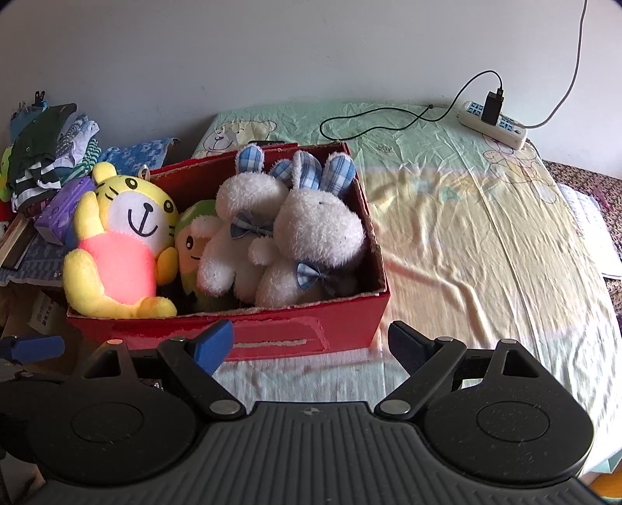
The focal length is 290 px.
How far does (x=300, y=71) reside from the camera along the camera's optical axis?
554 mm

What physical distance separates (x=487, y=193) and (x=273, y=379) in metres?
0.433

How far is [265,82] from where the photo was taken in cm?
57.6

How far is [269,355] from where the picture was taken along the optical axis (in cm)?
28.3

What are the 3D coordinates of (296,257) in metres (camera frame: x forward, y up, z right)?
(0.211, -0.004, -0.012)

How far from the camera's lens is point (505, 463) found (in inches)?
1.31

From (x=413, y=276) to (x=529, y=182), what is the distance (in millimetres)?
351

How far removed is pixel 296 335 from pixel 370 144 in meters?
0.403

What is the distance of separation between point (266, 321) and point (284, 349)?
3.19 inches

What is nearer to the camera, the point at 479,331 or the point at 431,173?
the point at 479,331

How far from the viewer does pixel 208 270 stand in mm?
231

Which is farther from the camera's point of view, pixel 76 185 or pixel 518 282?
pixel 76 185

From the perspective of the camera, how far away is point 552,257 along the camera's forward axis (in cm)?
34.0

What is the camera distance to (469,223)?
387 mm

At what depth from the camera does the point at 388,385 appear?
271 mm

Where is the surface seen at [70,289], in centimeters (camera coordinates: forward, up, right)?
(17.0, -3.0, -19.4)

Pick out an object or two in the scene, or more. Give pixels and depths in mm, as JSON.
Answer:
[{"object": "red box", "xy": [350, 318], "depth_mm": 217}]

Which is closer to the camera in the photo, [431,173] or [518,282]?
[518,282]
